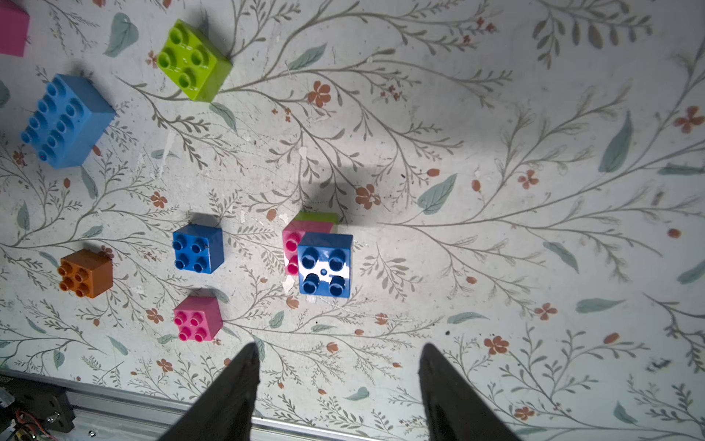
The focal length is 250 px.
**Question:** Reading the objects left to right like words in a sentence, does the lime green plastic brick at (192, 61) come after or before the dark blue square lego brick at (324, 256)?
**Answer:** before

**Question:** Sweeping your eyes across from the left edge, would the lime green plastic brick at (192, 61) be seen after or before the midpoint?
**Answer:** before

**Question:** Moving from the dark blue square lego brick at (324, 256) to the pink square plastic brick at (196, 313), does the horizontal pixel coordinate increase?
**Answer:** no

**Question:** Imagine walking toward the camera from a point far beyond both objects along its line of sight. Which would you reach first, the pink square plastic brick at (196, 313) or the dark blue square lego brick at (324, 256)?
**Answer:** the pink square plastic brick

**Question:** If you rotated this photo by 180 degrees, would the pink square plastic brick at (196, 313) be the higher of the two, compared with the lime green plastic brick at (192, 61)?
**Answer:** yes

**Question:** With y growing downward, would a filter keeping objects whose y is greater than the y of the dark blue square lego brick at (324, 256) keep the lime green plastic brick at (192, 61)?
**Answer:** no

